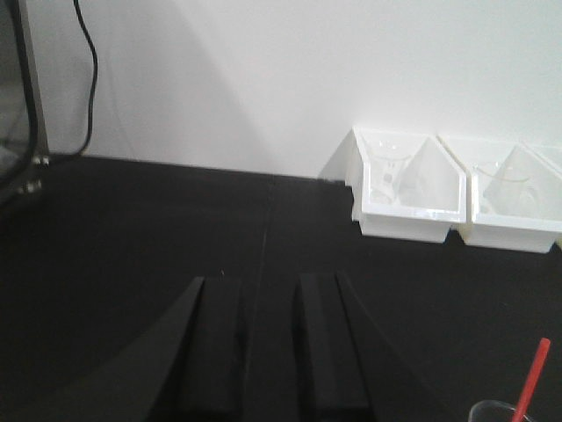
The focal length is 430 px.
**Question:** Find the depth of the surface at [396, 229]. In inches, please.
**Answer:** About 26.5 in

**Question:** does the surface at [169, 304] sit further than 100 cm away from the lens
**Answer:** No

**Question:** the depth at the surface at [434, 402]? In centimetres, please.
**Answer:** About 6.9 cm

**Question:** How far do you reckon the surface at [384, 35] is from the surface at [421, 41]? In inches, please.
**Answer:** About 2.5 in

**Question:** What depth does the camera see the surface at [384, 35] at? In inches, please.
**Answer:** About 29.6 in

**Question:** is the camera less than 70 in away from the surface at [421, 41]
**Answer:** Yes

